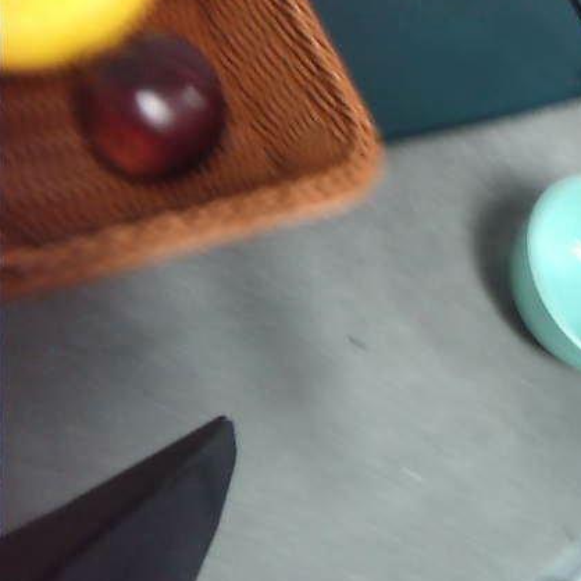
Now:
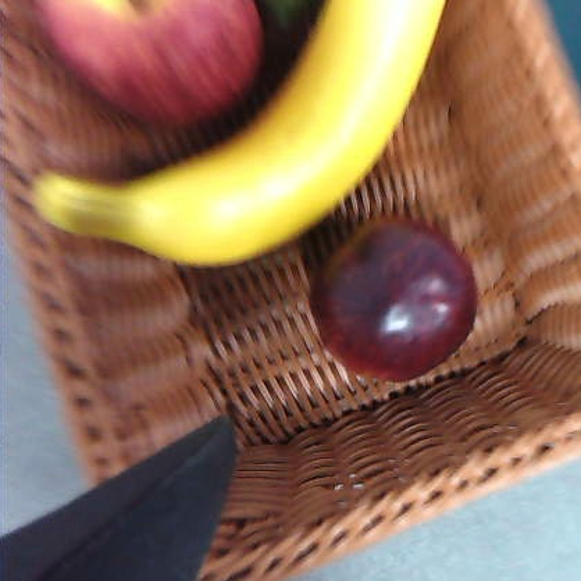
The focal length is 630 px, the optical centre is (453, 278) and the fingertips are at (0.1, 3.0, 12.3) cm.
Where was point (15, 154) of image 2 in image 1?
out of view
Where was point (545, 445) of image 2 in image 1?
[283, 194]
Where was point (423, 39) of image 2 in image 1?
out of view
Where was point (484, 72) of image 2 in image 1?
out of view
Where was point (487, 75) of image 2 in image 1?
out of view
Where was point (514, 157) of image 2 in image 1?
[254, 23]
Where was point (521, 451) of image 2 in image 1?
[262, 196]
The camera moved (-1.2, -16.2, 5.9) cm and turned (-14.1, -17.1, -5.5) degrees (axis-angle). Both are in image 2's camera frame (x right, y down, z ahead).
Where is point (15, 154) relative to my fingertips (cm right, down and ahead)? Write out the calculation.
Match in image 1: out of view, so can't triangulate
Estimated depth ≈ 19.9 cm
Right of the camera = (x - centre x) × depth / focal length = (15 - 453) × 19.9 / 630 = -13.8 cm
Down from the camera = (y - centre y) × depth / focal length = (154 - 278) × 19.9 / 630 = -3.9 cm
From the fingertips = (right, down, depth) - fingertips = (-13.8, -3.9, 19.9) - (0.1, 3.0, 12.3) = (-13.9, -6.9, 7.6) cm
Would closing now pinch that exact spot? no
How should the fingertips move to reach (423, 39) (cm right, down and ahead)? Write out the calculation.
Match in image 1: out of view, so can't triangulate
Estimated depth ≈ 23.4 cm
Right of the camera = (x - centre x) × depth / focal length = (423 - 453) × 23.4 / 630 = -1.1 cm
Down from the camera = (y - centre y) × depth / focal length = (39 - 278) × 23.4 / 630 = -8.9 cm
From the fingertips = (right, down, depth) - fingertips = (-1.1, -8.9, 23.4) - (0.1, 3.0, 12.3) = (-1.2, -11.9, 11.1) cm
Would closing now pinch that exact spot? no
